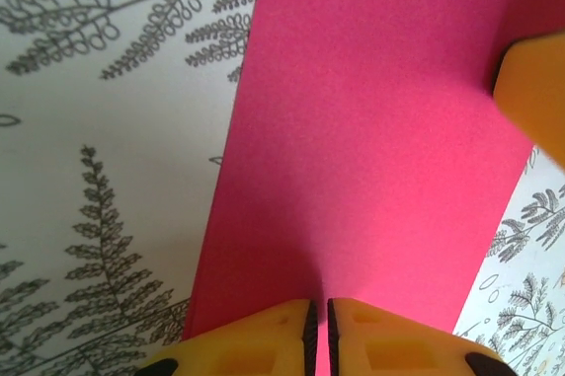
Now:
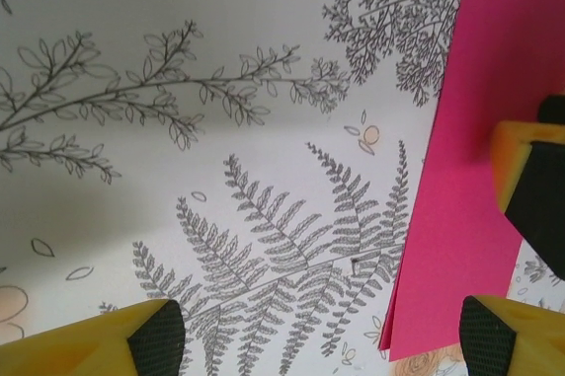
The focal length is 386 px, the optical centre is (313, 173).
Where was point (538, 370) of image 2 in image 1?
on the gripper
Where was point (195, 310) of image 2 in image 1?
out of view
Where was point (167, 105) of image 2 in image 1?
out of view
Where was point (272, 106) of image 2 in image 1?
out of view
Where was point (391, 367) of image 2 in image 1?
out of view
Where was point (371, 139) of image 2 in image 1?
out of view
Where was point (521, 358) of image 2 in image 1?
on the gripper
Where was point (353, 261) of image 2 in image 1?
out of view
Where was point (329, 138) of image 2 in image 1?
out of view
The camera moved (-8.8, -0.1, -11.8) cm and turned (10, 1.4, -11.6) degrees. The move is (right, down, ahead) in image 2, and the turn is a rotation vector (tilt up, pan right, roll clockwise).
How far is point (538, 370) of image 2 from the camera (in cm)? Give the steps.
In image 1: it moves with the camera, so can't triangulate
Depth ≈ 6.2 cm
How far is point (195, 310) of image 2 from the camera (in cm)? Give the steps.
In image 1: out of view, so can't triangulate
Depth ≈ 13.1 cm
